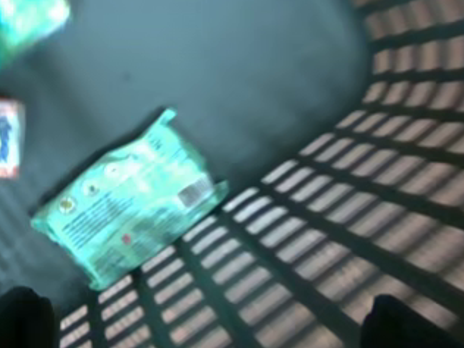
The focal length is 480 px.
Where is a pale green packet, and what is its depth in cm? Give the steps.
Position in the image: (147, 191)
Edge pixels: (69, 252), (197, 153)
Apparent size = √((197 − 69)² + (252 − 153)²) = 162 px
True size ≈ 11.3 cm
Depth = focal length × true size / apparent size = 480 × 11.3 / 162 = 33.5 cm
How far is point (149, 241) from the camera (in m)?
0.338
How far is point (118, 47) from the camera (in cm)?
34.5
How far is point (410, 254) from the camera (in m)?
0.209
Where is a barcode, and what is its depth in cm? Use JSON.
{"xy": [198, 190], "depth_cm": 35.0}
